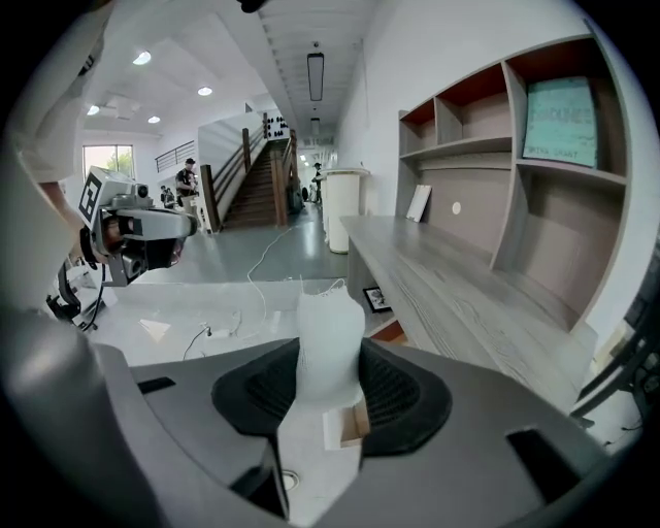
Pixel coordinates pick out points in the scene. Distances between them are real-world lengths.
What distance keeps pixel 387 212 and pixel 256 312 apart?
137.1cm

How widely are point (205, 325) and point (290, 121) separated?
456.0cm

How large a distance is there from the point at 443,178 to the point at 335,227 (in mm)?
961

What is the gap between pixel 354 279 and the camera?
3.296ft

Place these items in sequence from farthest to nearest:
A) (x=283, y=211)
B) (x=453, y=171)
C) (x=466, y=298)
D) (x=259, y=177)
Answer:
(x=259, y=177)
(x=283, y=211)
(x=453, y=171)
(x=466, y=298)

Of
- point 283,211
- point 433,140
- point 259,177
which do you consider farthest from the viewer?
point 259,177

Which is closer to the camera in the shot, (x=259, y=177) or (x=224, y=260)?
(x=224, y=260)

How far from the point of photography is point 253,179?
138.01 inches

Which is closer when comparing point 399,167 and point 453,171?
point 453,171

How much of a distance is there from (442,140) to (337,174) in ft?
2.93

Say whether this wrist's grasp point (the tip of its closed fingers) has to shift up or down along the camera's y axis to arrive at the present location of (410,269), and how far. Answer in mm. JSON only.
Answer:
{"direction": "up", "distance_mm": 37}

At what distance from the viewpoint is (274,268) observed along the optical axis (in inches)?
49.12

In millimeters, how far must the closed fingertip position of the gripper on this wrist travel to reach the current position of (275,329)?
1072

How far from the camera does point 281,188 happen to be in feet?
7.90

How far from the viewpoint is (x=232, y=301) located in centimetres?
109.4

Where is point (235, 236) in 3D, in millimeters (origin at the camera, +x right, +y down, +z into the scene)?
(-1494, -400, 2158)

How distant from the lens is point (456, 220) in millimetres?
538

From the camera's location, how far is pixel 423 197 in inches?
27.96

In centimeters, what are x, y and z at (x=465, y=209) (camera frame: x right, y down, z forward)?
(52.0, -20.6, 48.0)

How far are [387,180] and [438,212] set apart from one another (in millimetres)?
701

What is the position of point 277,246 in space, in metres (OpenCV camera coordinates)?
(-0.618, -0.177, 1.701)

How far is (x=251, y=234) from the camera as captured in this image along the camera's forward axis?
2.20 metres

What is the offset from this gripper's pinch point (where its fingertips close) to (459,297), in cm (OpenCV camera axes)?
(23.0, 0.8, 11.8)

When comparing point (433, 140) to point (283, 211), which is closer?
point (433, 140)

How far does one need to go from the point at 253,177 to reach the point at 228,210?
1310 millimetres

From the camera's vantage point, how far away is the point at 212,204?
2.40 m

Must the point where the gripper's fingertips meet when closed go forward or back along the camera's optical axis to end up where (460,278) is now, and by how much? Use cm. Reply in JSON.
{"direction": "forward", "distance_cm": 16.9}
